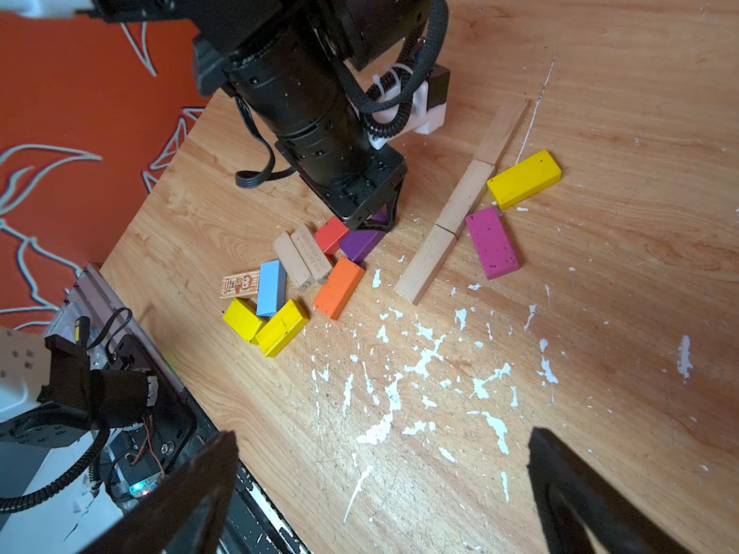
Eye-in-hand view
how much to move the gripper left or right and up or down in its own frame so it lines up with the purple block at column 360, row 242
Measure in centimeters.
You'd move 2.8 centimeters left and 3.9 centimeters down.

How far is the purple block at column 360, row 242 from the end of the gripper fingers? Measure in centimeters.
Around 25.8 centimeters, I'd say.

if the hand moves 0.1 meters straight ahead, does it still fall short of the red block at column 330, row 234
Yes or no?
yes

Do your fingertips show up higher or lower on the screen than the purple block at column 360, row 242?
The fingertips are lower in the picture.

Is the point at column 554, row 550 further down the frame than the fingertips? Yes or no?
Yes.

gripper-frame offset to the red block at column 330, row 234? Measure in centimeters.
It's 6.3 centimeters left, 3.7 centimeters down and 27.3 centimeters forward.

